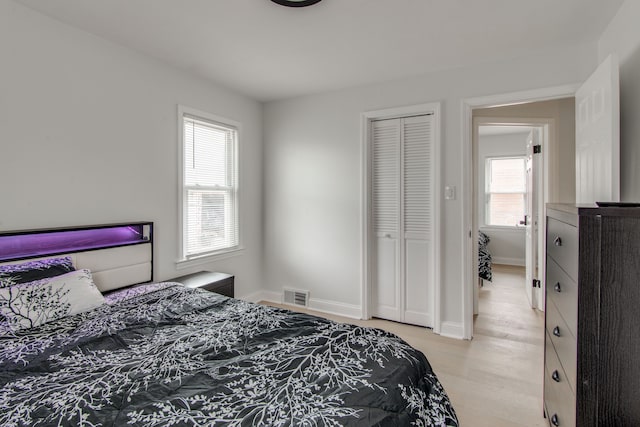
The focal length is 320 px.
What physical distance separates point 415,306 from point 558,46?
2649 mm

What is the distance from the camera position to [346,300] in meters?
3.71

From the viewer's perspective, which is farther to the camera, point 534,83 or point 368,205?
point 368,205

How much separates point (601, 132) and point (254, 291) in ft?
12.0

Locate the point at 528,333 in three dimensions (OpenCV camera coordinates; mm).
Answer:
(2088, 1201, 3213)

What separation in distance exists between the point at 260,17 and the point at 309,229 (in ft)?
7.64

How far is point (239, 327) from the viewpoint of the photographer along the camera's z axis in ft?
5.82

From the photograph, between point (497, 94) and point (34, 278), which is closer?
point (34, 278)

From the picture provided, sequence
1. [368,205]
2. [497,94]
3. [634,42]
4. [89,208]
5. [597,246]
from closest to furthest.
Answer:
[597,246], [634,42], [89,208], [497,94], [368,205]

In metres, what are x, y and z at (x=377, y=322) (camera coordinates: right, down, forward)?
(0.63, 1.19, 3.51)

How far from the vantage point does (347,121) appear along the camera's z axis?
3.62m

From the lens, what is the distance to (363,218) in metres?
3.54

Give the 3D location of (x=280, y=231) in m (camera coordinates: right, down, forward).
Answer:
(-0.51, 0.23, 4.12)

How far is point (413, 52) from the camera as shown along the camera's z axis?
8.95 feet

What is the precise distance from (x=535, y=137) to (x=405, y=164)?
74.5 inches

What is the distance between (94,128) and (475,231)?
368cm

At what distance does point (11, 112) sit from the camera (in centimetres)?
204

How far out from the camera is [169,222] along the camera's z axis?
304cm

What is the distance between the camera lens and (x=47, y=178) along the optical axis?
7.22ft

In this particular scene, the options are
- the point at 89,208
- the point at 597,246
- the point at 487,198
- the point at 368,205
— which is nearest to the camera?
the point at 597,246

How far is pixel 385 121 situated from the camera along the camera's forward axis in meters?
3.50

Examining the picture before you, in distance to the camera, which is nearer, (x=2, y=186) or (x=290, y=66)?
(x=2, y=186)

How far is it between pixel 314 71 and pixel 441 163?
5.03 feet
